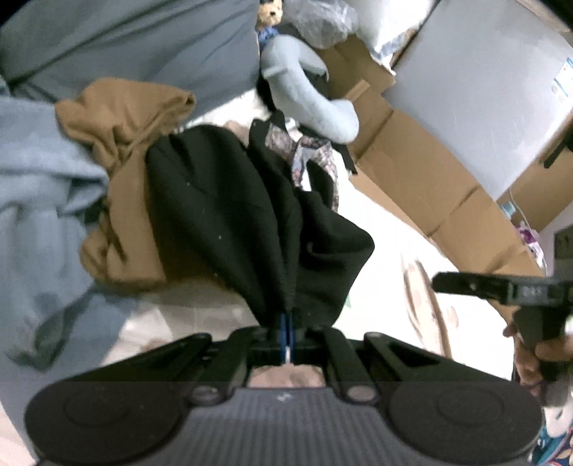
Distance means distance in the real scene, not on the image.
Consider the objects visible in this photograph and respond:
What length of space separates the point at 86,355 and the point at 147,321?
0.272 ft

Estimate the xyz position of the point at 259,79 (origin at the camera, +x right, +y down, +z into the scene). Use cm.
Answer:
(-6.2, -36.2, 46.9)

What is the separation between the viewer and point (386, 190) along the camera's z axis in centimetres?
70.4

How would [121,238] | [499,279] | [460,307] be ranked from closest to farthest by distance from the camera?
[499,279], [121,238], [460,307]

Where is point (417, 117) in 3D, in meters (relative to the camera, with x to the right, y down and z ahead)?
(0.341, -0.356, 0.578)

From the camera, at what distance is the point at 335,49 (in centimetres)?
53.7

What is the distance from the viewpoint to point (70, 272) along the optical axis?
187mm

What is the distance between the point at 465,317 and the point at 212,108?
71.3 cm

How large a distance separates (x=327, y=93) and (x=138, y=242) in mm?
553

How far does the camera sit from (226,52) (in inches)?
14.02

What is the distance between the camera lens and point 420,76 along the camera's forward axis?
0.514 m

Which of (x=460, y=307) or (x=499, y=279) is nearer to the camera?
(x=499, y=279)

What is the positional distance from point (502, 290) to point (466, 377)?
15.7cm

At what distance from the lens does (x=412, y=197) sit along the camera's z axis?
666 mm

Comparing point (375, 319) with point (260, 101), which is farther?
point (260, 101)

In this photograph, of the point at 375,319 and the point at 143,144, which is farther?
the point at 375,319

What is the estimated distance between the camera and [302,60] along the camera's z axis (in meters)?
0.499

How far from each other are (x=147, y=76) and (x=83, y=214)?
222 millimetres

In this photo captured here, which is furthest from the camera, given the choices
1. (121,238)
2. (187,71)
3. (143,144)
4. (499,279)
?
(187,71)

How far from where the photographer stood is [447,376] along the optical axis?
60mm

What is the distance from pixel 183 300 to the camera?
0.930 ft

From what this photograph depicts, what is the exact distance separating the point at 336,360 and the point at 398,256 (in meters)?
0.490

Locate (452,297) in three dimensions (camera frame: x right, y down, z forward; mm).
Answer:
(389, 109, 536)
